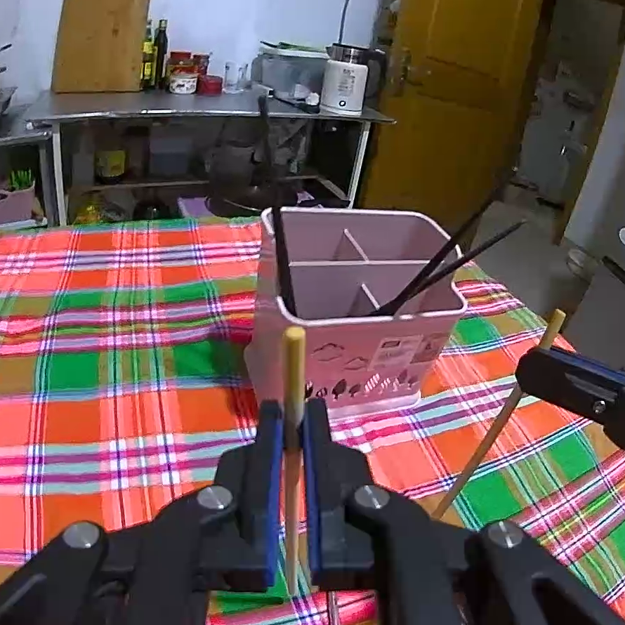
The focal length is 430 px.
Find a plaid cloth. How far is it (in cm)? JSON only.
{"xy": [67, 377], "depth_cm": 32.2}
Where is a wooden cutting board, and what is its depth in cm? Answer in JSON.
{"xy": [98, 50], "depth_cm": 120.8}
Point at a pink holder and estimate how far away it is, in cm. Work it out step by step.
Pixel: (352, 260)
Edge pixels: (345, 416), (370, 210)
Size in the image = √((370 - 345)² + (416 - 210)²) = 208 px
Actual size ≈ 16.9 cm
Depth = focal length × actual size / size in the image = 430 × 16.9 / 208 = 34.9 cm
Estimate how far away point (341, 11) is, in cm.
150.5
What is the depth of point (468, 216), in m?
2.057
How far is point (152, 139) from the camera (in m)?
1.429
